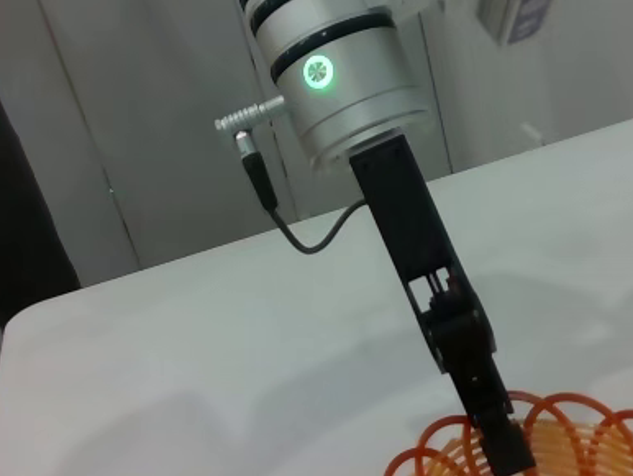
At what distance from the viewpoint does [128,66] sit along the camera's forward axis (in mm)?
1725

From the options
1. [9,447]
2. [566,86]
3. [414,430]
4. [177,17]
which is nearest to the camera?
[414,430]

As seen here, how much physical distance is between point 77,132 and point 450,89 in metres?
0.658

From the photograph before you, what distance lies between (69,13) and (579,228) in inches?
48.71

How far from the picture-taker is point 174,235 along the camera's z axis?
1.862 metres

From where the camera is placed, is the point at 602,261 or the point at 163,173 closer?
the point at 602,261

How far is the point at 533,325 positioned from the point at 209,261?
0.280m

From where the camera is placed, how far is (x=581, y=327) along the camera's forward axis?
553 mm

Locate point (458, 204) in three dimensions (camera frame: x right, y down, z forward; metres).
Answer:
(0.106, -0.025, 0.736)

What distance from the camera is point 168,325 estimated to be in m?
0.677

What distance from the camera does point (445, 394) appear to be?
20.88 inches

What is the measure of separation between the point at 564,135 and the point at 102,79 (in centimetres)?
82.0

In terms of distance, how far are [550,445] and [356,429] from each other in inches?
5.76

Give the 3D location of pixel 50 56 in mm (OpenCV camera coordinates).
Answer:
(-450, -307, 1712)

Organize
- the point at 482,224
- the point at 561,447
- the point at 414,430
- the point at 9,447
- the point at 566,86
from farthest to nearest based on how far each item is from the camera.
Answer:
the point at 566,86 → the point at 482,224 → the point at 9,447 → the point at 414,430 → the point at 561,447

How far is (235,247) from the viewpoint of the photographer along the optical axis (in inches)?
30.24

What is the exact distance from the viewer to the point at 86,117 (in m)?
1.757

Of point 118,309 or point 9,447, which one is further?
point 118,309

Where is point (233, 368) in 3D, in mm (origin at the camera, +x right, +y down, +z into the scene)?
(-50, 79, 606)

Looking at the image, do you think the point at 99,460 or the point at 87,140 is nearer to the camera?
the point at 99,460

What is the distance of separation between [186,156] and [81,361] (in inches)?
45.87

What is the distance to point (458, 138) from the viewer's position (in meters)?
1.780

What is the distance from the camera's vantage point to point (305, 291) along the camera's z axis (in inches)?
26.58
